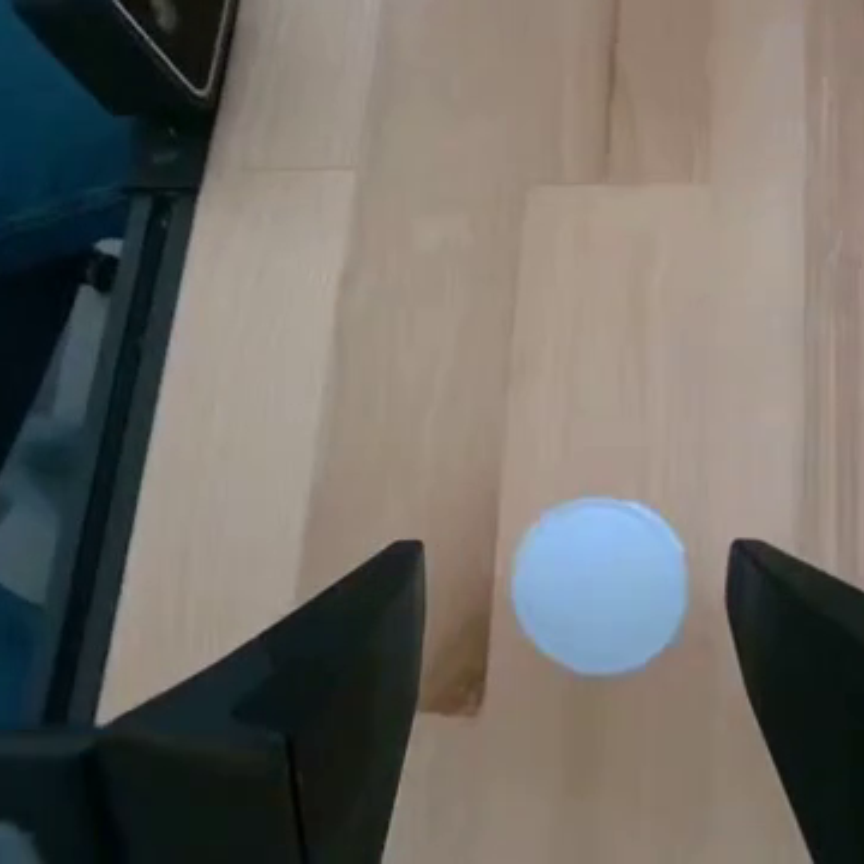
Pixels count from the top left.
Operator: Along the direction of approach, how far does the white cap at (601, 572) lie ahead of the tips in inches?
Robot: 0.2
